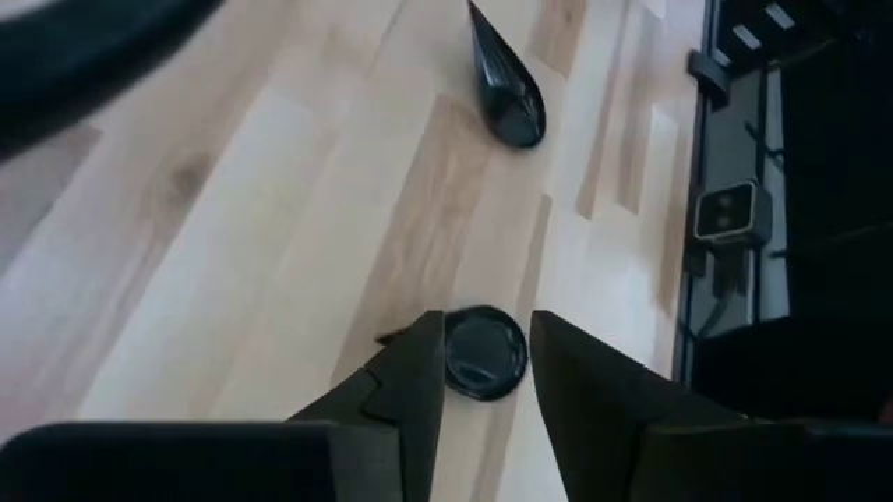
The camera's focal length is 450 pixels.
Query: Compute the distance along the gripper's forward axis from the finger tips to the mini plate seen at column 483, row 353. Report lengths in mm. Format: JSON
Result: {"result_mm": 124}
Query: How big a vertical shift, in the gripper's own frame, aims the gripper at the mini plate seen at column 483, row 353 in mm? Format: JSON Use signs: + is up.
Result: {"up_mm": -83}
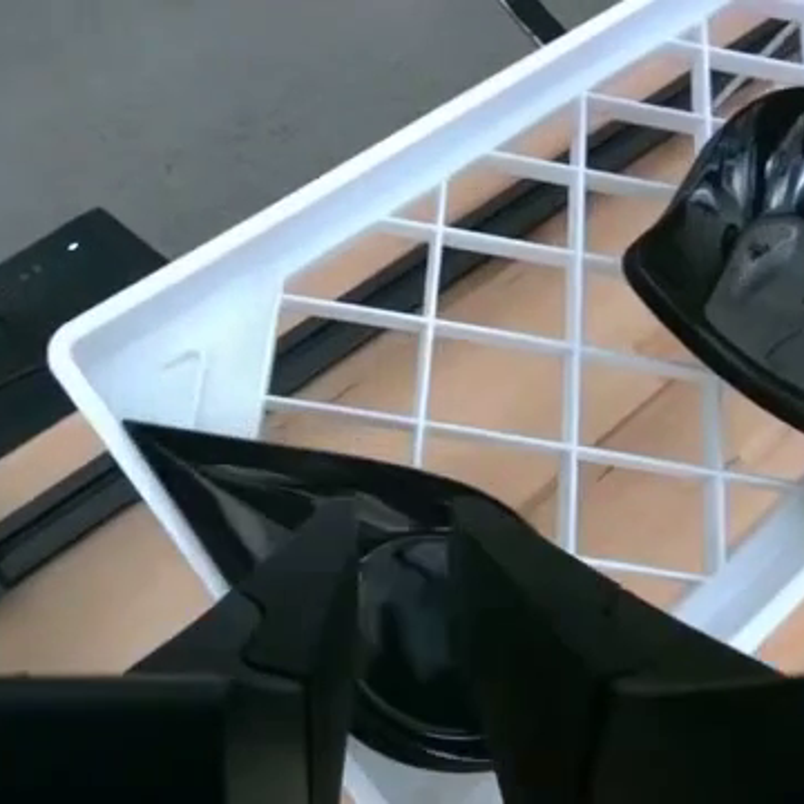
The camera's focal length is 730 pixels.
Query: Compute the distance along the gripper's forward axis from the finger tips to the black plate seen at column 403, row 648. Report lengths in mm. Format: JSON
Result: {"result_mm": 7}
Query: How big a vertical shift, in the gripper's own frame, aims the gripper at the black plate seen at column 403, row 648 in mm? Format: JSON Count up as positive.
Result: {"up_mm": -26}
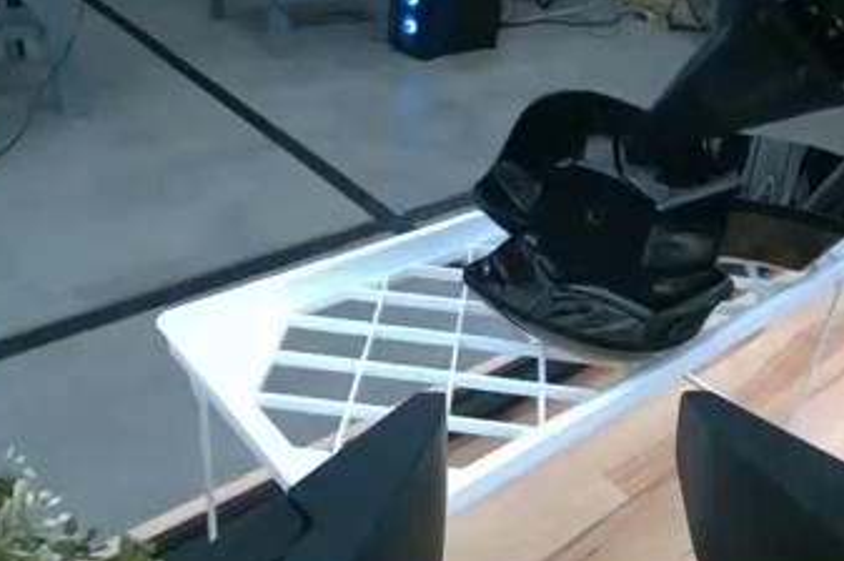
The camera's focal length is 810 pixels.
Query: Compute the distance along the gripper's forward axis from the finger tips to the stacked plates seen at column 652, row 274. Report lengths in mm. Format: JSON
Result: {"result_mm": 227}
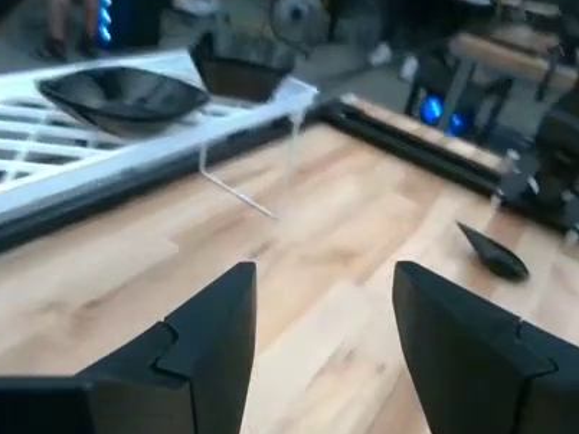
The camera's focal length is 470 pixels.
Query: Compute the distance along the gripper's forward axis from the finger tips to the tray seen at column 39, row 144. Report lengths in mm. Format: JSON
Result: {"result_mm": 203}
